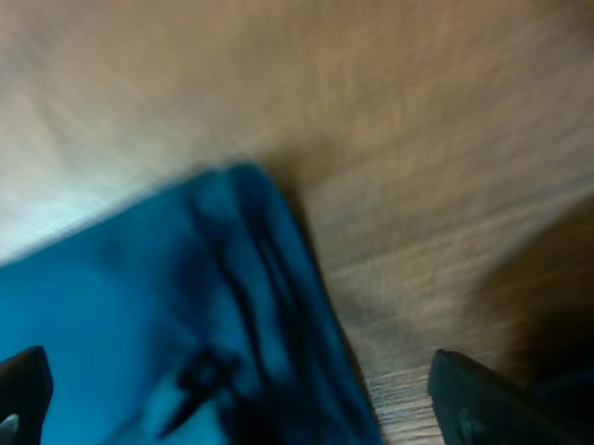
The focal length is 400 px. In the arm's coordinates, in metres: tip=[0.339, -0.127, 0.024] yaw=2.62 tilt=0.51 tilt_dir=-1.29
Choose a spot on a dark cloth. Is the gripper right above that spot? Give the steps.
Dark cloth: pixel (171, 304)
Spot straight below the gripper: (290, 322)
Gap right in the image ~ -0.045 m
Gap up in the image ~ 0.000 m
Image right, in the arm's axes = (cos(yaw), sin(yaw)) = (cos(2.62), sin(2.62)) = (-0.867, 0.498)
Image up, in the arm's axes = (-sin(yaw), cos(yaw)) = (-0.498, -0.867)
Move = gap right * image right + gap up * image up = -0.045 * (-0.867, 0.498) + 0.000 * (-0.498, -0.867) = (0.039, -0.022) m
Target = tip + move = (0.339, -0.127) + (0.039, -0.022) = (0.378, -0.149) m
Distance to move = sqrt(0.039**2 + (-0.022)**2) = 0.045 m
Lined up (within 0.02 m)? 0.045 >= 0.02, so no
